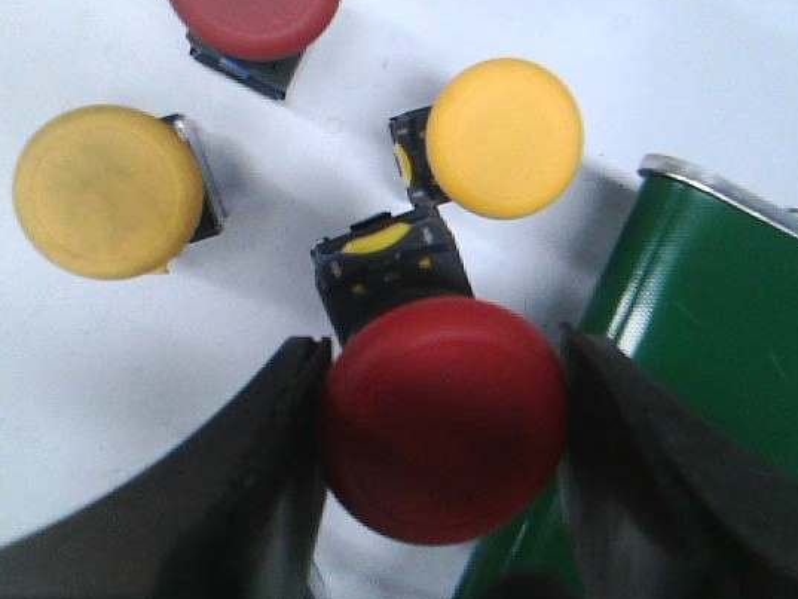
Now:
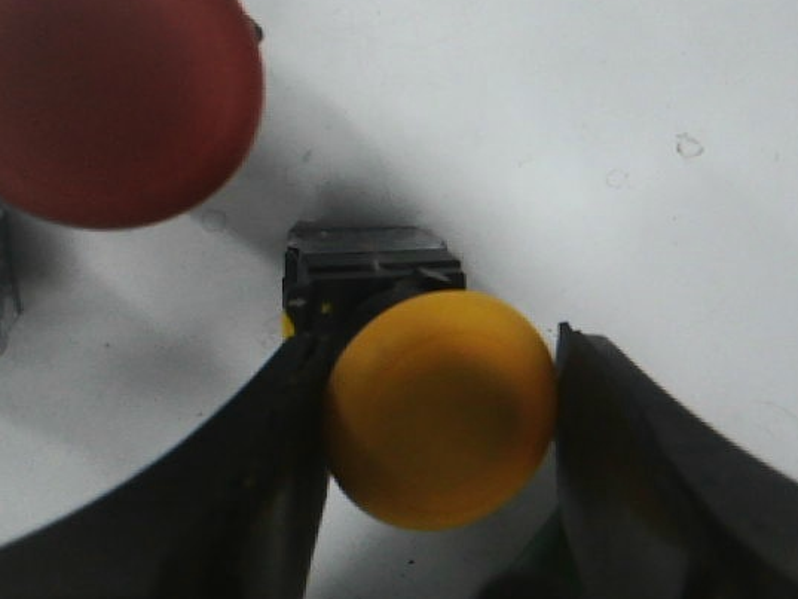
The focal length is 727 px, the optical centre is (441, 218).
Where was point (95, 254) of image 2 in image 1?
[266, 164]
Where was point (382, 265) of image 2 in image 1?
moved
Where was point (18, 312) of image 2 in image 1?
[225, 216]
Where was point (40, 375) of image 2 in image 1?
[249, 257]
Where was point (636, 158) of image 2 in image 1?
[632, 3]
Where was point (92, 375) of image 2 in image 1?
[282, 251]
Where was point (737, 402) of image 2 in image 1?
[781, 181]
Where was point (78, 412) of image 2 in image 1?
[279, 279]
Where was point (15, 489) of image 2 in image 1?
[252, 342]
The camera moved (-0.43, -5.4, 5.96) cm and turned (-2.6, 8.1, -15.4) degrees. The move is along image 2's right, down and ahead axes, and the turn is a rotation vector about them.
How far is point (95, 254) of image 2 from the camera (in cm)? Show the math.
In image 1: (266, 164)
Lens distortion: small
Corrected for the turn = (266, 164) rotated by (2.6, -8.1, 15.4) degrees = (179, 67)
Disparity in y = 67 - 254 = -187 px
Pixels from centre = 67 - 218 = -151 px
Depth = (focal length * move down - pixels from centre * move ahead) / disparity = (727 * (-5.4) - (-151) * 5.96) / (-187) = (-3925.8 - (-899.96)) / (-187) = -3025.84 / (-187) = 16.2 cm
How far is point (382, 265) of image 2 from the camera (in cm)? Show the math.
In image 1: it moved, so can't triangulate
Depth by eye: about 15.0 cm
